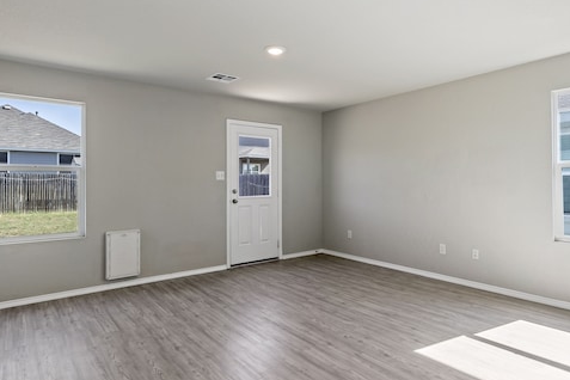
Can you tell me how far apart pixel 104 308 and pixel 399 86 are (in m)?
4.28

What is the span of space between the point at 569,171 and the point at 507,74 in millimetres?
1238

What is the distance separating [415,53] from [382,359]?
9.14 ft

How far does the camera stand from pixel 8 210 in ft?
13.3

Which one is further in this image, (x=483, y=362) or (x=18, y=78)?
(x=18, y=78)

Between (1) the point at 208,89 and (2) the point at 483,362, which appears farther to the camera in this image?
(1) the point at 208,89

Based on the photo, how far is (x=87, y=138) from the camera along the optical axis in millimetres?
4433

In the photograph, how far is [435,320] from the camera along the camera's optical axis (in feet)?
10.6

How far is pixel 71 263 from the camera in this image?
4.34m

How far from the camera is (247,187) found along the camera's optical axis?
18.8 feet

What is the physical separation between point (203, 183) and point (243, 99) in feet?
4.58

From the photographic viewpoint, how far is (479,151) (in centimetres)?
419

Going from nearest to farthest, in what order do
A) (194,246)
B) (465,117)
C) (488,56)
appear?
(488,56) < (465,117) < (194,246)

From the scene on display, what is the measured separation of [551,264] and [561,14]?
2358 millimetres

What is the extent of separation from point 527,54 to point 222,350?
3899mm

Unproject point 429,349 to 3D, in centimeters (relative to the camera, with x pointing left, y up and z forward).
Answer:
(-109, -120, 267)

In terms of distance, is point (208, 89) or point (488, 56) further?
point (208, 89)

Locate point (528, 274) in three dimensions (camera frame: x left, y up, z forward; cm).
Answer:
(-261, -90, 373)

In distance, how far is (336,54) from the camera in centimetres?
362

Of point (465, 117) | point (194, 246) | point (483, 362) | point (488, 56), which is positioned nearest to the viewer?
point (483, 362)

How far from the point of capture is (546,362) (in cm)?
239

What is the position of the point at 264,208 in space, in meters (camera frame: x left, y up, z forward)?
(0.30, -0.30, 5.90)

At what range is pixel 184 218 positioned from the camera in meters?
5.11
